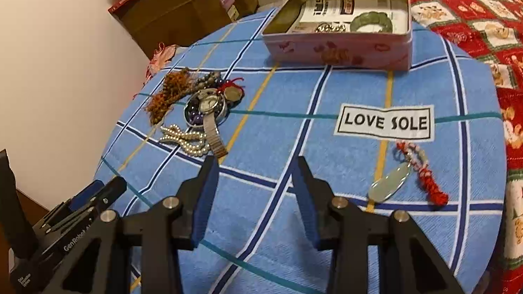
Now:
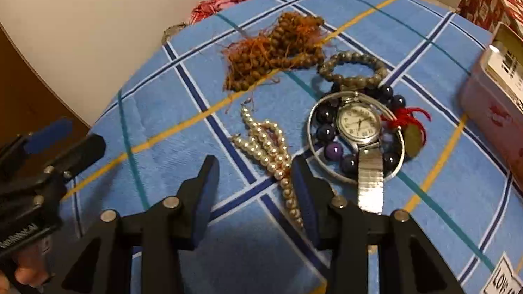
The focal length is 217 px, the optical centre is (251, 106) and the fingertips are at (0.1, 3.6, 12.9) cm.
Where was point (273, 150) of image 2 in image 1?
[175, 133]
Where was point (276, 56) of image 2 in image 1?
[168, 98]
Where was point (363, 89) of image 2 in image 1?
[204, 87]
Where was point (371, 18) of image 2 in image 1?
[217, 49]
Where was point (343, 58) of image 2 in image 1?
[200, 81]
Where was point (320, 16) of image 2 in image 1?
[186, 66]
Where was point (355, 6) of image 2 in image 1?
[207, 48]
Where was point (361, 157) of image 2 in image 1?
[204, 116]
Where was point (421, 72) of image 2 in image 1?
[245, 60]
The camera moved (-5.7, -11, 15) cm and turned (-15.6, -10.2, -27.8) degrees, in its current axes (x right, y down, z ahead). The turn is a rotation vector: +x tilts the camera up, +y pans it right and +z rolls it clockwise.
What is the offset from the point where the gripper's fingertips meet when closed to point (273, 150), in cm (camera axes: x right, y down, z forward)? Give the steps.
Match in image 1: (175, 133)
Lens distortion: small
Without the rotation = (175, 133) rotated by (15.6, 10.2, 27.8) degrees = (224, 47)
Shift in y = 47 - 150 = -103 px
Pixels from centre = 47 - 106 = -59 px
Depth = (focal length × move down - pixels from centre × move ahead) / shift = (217 × (-11) - (-59) × 15) / (-103) = (-2387 - (-885)) / (-103) = -1502 / (-103) = 14.6 cm
Right of the camera = (x - centre x) × depth / focal length = (273 - 251) × 14.6 / 217 = 1.5 cm
Down from the camera = (y - centre y) × depth / focal length = (150 - 106) × 14.6 / 217 = 3.0 cm
From the fingertips = (right, down, depth) - fingertips = (1.5, 3.0, 14.6) - (0.1, 3.6, 12.9) = (1.4, -0.6, 1.7) cm
Between the fingers? no
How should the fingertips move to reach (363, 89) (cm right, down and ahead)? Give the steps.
Match in image 1: (204, 87)
Lens distortion: too large to triangulate
Depth ≈ 14.7 cm
Right of the camera ≈ 8.3 cm
Down from the camera ≈ -1.3 cm
From the fingertips = (right, down, depth) - fingertips = (8.3, -1.3, 14.7) - (0.1, 3.6, 12.9) = (8.2, -4.9, 1.8) cm
Between the fingers? no
